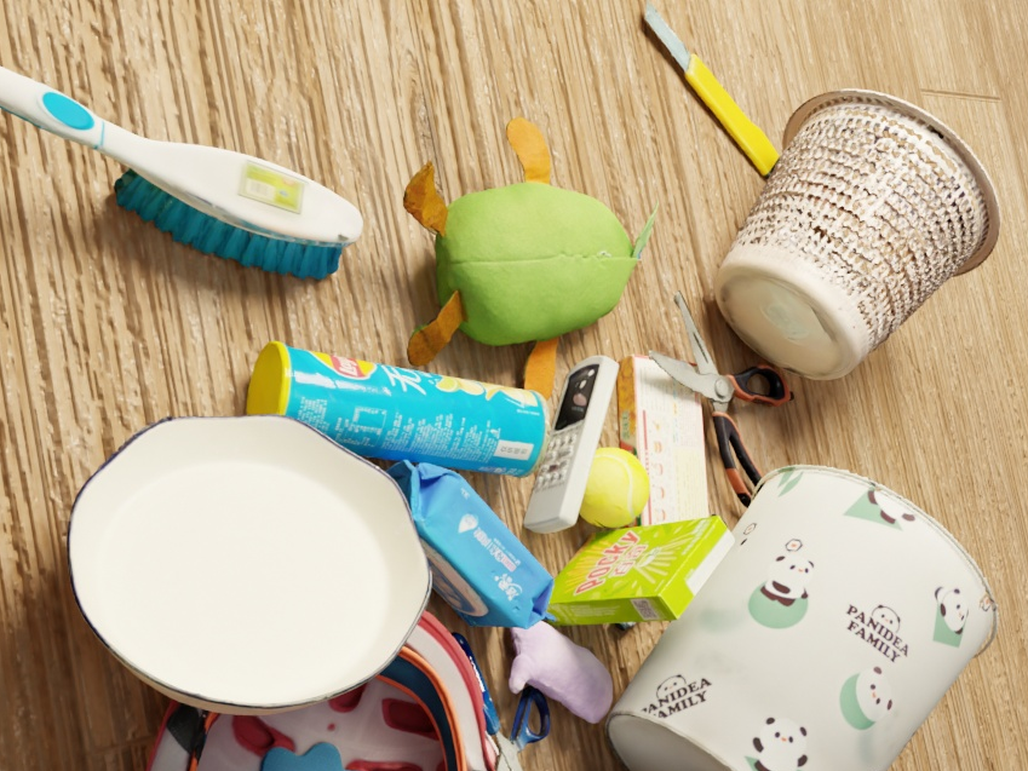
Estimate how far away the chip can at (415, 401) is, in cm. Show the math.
Opposite edges: (249, 386), (543, 443)
True size parallel to the image plane ≈ 21.7 cm
Apparent size = sqrt((543 - 249)^2 + (443 - 386)^2) = 299 px
Focal length ≈ 1110 px
Depth = focal length * true size / apparent size = 1110 * 21.7 / 299 = 80.6 cm
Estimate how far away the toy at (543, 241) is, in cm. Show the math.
Opposite edges: (528, 121), (528, 389)
True size parallel to the image plane ≈ 21.2 cm
Apparent size = 389 - 121 = 268 px
Depth = focal length * true size / apparent size = 1110 * 21.2 / 268 = 87.8 cm
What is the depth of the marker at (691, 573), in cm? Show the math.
Opposite edges: (677, 521), (677, 618)
True size parallel to the image plane ≈ 8.1 cm
Apparent size = 618 - 521 = 97 px
Depth = focal length * true size / apparent size = 1110 * 8.1 / 97 = 92.7 cm
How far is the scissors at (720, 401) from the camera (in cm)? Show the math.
Opposite edges: (676, 293), (749, 504)
True size parallel to the image plane ≈ 20.1 cm
Apparent size = sqrt((749 - 676)^2 + (504 - 293)^2) = 223 px
Depth = focal length * true size / apparent size = 1110 * 20.1 / 223 = 100.0 cm
